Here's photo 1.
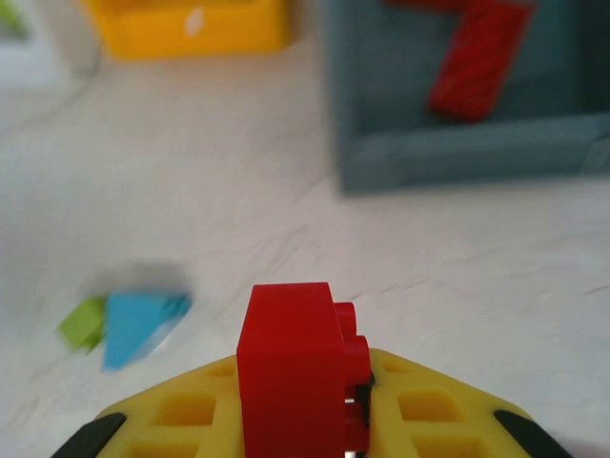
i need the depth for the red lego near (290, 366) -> It's roughly 6.5 cm from the lens.
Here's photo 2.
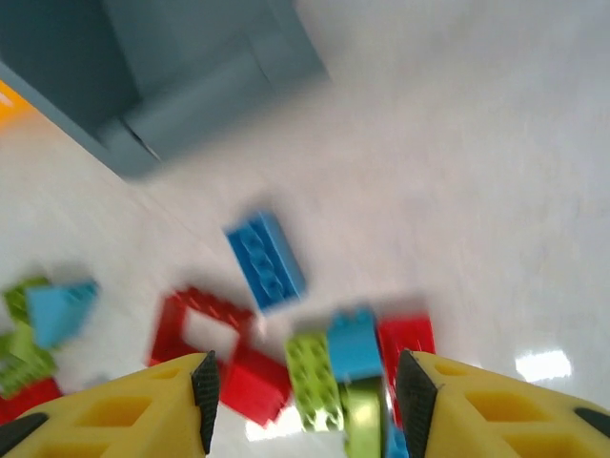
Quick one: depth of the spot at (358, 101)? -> 25.1 cm or so.
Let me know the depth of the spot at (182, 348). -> I'd say 29.3 cm.
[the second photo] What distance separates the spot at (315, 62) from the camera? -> It's roughly 20.9 cm from the lens.
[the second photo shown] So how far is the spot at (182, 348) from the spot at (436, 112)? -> ~25.2 cm
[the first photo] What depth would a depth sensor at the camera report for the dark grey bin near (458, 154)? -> Its depth is about 17.5 cm.
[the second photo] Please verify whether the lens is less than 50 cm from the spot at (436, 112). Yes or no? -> Yes
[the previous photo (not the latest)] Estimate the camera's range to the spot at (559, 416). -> Maybe 21.1 cm.
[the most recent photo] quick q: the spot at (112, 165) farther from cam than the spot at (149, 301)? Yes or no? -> No
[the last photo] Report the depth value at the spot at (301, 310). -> Approximately 27.1 cm.
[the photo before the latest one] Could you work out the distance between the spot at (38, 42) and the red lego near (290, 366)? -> Around 27.1 cm.
